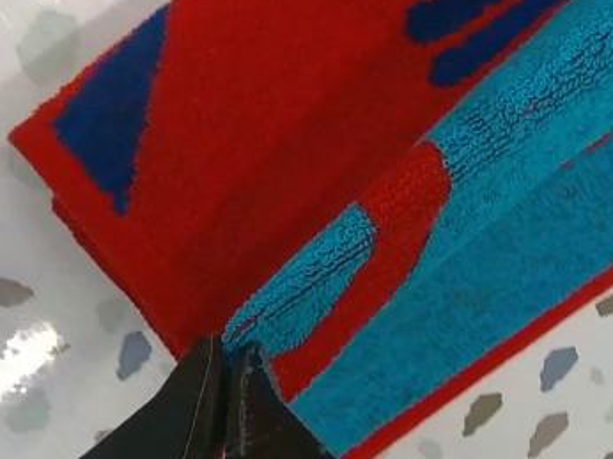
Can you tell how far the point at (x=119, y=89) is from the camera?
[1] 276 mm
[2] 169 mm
2
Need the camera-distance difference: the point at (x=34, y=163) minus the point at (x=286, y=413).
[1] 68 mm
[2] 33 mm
1
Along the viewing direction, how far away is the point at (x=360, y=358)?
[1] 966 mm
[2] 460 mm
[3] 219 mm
3
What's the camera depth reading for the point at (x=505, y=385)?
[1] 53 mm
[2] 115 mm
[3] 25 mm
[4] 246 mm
4
